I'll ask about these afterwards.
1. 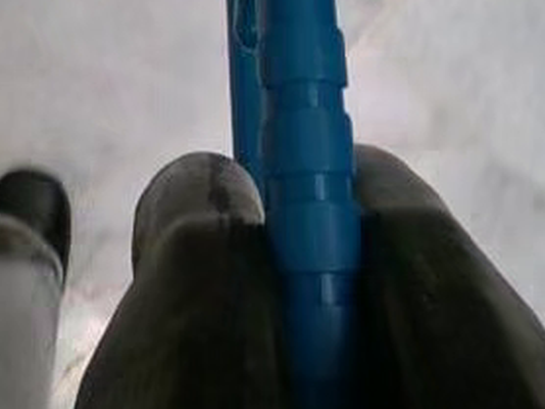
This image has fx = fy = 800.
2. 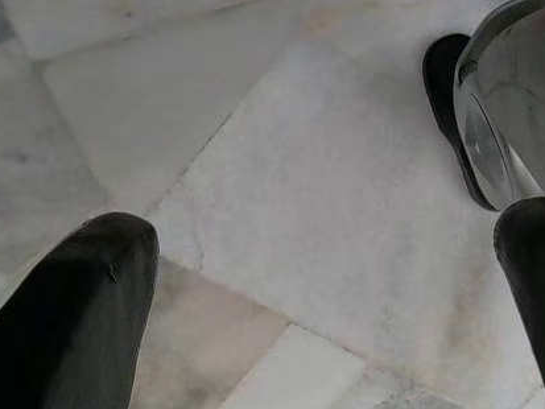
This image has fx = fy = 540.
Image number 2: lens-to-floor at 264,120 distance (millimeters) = 612
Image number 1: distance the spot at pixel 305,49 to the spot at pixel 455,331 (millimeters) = 29
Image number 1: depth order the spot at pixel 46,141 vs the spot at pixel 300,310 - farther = spot at pixel 46,141
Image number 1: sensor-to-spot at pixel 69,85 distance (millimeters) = 587
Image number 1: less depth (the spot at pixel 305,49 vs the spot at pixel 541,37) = spot at pixel 305,49
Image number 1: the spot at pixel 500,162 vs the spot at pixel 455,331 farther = spot at pixel 500,162
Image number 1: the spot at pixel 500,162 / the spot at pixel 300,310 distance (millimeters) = 637
